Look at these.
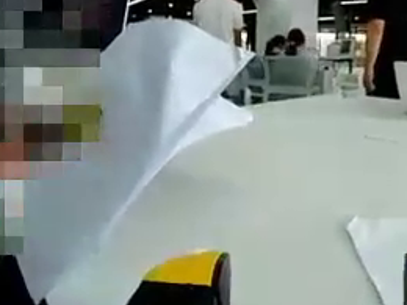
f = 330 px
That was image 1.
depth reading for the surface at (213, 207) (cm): 35
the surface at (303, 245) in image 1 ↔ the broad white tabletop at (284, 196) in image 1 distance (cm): 10
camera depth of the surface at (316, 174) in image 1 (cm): 41
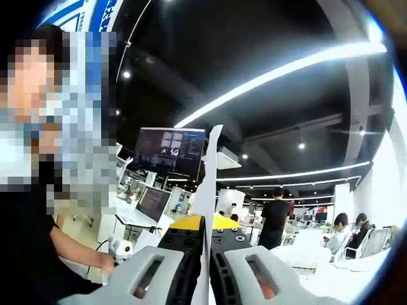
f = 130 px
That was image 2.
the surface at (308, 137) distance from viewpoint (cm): 238
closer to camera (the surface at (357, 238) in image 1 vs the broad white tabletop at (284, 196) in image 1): surface at (357, 238) in image 1
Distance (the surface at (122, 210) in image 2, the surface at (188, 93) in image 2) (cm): 235
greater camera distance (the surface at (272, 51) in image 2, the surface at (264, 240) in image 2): surface at (264, 240) in image 2
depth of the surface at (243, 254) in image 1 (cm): 26
